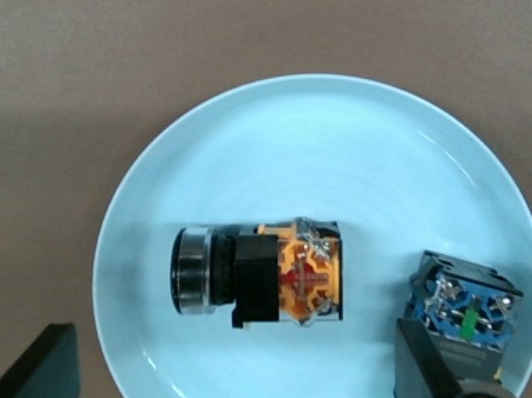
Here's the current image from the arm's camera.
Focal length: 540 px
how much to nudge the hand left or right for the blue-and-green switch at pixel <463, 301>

It's 8.3 cm to the right.

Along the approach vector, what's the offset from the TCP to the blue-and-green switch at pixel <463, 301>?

4.2 cm from the fingertips.

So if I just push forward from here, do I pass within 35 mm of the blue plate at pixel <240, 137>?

no

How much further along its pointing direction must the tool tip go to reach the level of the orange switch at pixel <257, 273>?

4.1 cm.

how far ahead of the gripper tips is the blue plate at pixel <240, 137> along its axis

The blue plate at pixel <240, 137> is 7.2 cm ahead.

